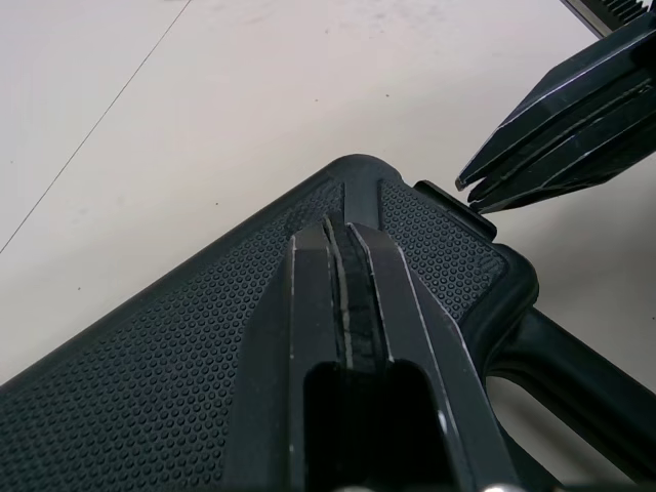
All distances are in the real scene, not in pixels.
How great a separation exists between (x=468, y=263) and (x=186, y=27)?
238 mm

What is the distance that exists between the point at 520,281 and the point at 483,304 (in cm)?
1.2

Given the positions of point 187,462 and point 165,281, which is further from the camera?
point 165,281

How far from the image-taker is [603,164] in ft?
0.351

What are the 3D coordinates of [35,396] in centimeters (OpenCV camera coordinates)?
(-7.4, 3.9, 10.2)

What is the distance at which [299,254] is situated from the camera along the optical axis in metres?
0.071

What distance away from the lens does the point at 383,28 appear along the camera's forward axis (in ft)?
0.778

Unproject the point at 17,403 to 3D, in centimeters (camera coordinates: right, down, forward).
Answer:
(-7.7, 4.0, 10.1)

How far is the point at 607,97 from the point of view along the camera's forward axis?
0.323 ft

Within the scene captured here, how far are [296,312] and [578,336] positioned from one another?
0.103 metres

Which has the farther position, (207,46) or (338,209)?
(207,46)

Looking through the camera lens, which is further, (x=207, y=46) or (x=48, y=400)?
(x=207, y=46)

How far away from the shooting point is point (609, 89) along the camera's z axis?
99 mm

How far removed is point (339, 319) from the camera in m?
0.061

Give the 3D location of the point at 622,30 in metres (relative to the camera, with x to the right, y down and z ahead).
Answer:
(0.078, -0.057, 0.106)

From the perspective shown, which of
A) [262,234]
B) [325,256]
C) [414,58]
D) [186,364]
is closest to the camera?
[325,256]

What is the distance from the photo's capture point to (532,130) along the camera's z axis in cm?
10.3

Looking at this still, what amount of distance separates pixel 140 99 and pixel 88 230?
81mm

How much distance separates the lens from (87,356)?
106 mm

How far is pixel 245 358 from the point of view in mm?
60

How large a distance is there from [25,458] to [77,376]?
0.069 ft

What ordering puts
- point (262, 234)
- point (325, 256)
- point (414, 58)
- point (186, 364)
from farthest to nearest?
1. point (414, 58)
2. point (262, 234)
3. point (186, 364)
4. point (325, 256)
